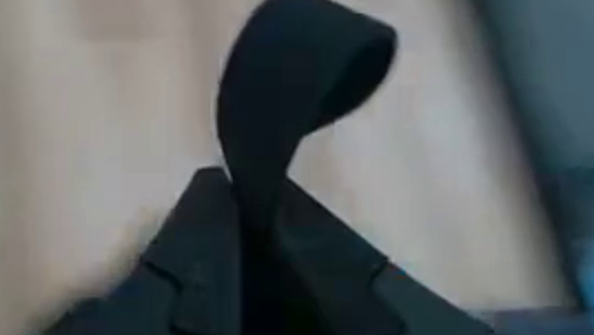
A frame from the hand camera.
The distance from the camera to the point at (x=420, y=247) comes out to 40.5 cm.
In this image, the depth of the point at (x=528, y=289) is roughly 44.4 cm.
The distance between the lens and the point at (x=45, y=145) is 29.7 cm.
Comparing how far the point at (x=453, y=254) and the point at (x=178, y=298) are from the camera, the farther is the point at (x=453, y=254).
